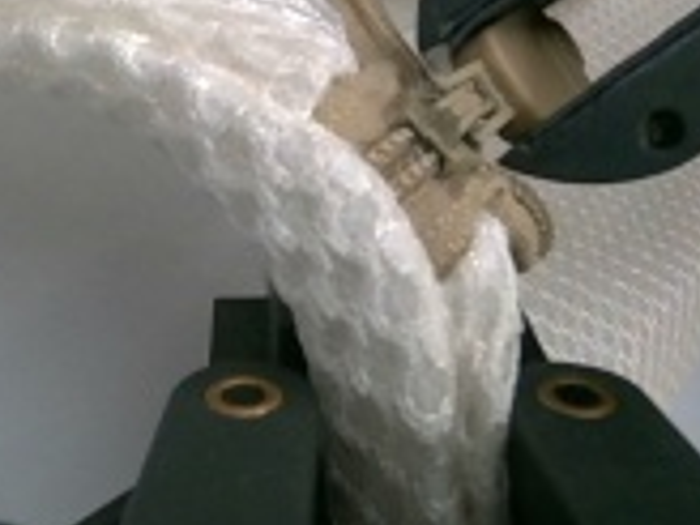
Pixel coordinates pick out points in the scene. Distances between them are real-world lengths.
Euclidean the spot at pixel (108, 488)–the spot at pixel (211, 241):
1.2 in.
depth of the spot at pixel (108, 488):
4.1 in.
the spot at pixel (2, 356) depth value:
4.0 in.
